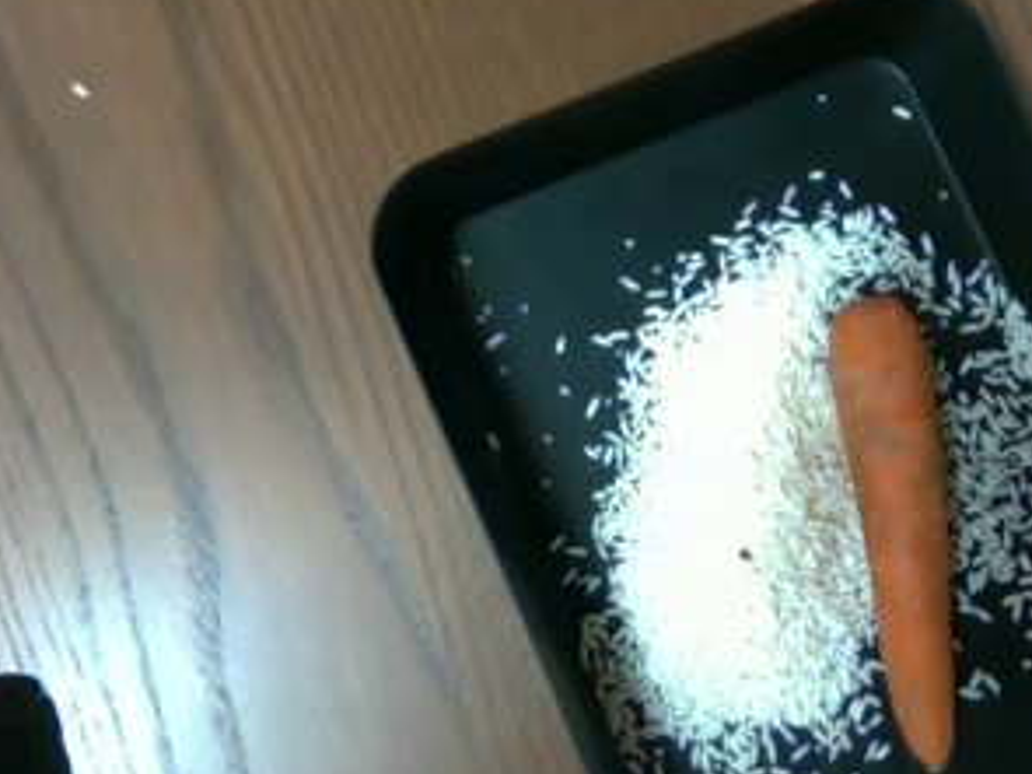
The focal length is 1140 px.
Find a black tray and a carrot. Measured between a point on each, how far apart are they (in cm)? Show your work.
Black tray: pixel (596, 190), depth ≈ 35.4 cm
Carrot: pixel (883, 369), depth ≈ 32.6 cm
Offset in the image plane ≈ 9.8 cm
Depth offset = 35.4 - 32.6 = 2.8 cm
Straight-line distance = √(offset in the image plane² + depth offset²) = √(9.8² + 2.8²) = 10.2 cm
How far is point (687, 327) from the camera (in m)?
0.35
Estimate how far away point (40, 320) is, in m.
0.34
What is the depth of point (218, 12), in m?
0.36
